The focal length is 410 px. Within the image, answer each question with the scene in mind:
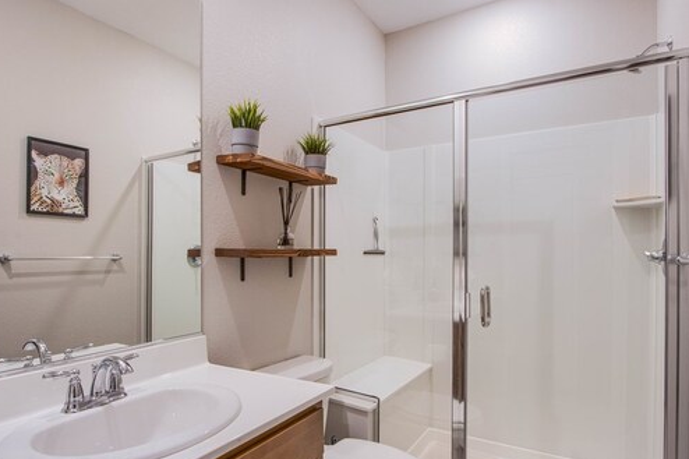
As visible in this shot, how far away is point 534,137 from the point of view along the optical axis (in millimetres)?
2358

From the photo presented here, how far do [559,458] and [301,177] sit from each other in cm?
204

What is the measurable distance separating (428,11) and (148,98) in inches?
80.3

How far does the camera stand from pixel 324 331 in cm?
212

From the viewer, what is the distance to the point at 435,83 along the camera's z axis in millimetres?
2791

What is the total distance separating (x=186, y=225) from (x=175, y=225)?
42mm

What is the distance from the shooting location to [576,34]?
7.93 feet

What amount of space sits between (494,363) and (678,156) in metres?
1.38

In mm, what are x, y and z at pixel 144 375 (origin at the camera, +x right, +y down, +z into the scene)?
(-609, 447, 1209)

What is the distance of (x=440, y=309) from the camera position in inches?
95.2

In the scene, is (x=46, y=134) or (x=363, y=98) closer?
(x=46, y=134)

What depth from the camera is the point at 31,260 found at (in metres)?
1.02

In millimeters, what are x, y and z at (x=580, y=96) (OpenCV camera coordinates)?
(1281, -712, 2279)

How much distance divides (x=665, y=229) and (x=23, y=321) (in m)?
2.04

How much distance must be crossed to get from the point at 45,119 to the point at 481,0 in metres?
2.48

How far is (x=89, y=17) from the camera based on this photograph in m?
1.18

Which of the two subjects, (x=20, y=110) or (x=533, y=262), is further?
(x=533, y=262)

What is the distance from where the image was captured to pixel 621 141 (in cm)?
215

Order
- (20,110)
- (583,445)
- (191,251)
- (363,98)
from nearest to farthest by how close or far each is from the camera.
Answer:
(20,110)
(191,251)
(583,445)
(363,98)

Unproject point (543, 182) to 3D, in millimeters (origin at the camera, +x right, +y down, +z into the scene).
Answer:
(1106, -257, 2308)

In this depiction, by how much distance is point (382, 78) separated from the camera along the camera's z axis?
9.72 ft

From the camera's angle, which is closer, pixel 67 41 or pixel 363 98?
pixel 67 41

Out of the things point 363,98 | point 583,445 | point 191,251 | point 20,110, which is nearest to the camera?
point 20,110
